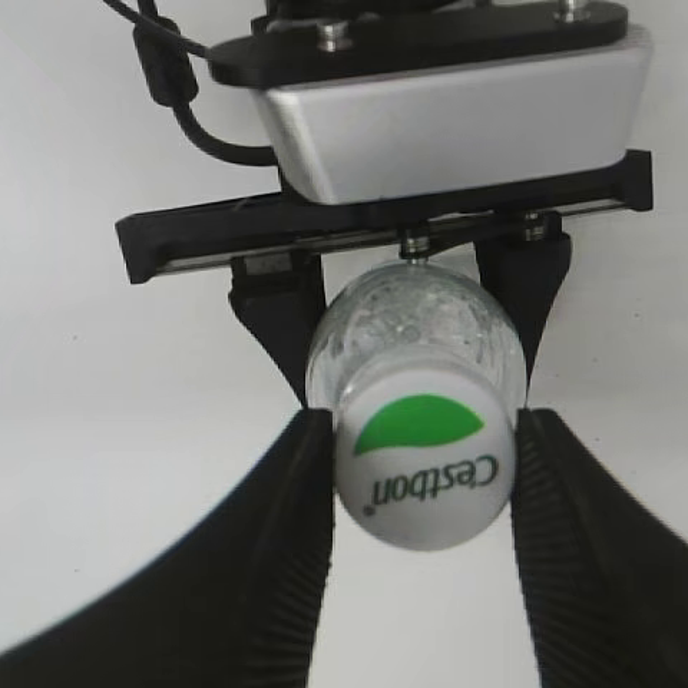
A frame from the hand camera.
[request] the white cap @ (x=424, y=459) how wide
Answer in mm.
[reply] Probably around 28 mm.
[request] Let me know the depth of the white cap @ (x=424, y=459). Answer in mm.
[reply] Maybe 109 mm.
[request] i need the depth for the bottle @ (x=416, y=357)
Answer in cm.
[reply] Somewhere near 11.5 cm.
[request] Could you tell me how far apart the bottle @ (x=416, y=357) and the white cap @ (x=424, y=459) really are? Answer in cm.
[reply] Around 1.7 cm, point to point.
